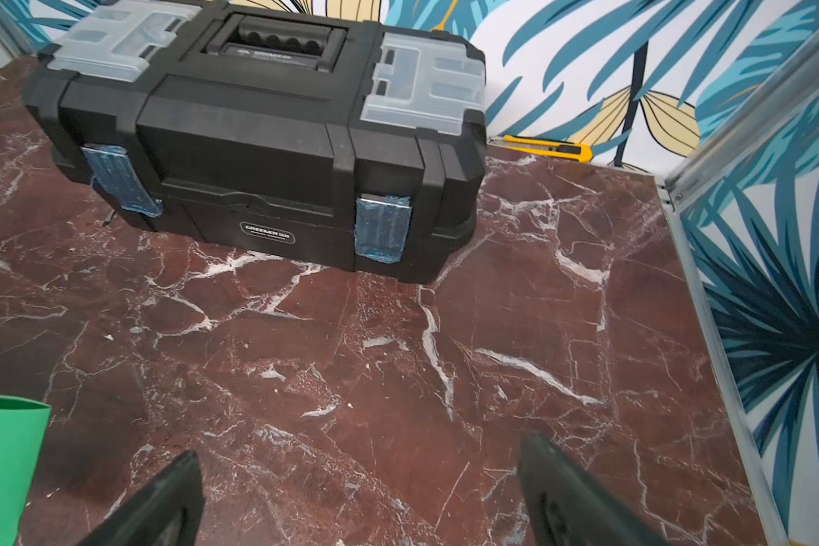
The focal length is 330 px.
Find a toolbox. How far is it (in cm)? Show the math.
Pixel: (284, 134)
Opposite edges: (26, 86), (484, 167)
Apparent size = √((484 − 26)² + (167 − 86)²) = 465 px
Actual size ≈ 39.2 cm
Depth = focal length × actual size / apparent size = 330 × 39.2 / 465 = 27.8 cm
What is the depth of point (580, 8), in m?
0.402
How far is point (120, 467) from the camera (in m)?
0.292
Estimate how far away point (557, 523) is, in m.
0.080
